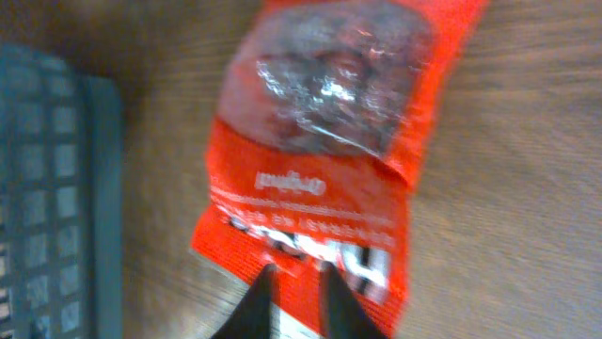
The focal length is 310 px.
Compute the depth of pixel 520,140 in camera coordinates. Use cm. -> ~12.3 centimeters
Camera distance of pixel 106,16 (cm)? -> ~30.7 centimeters
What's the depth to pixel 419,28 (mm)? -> ~120 millimeters
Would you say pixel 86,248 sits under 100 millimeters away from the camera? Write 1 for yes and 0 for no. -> 0
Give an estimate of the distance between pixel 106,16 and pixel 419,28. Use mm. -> ~324 millimeters
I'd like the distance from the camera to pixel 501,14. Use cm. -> ~12.3 centimeters
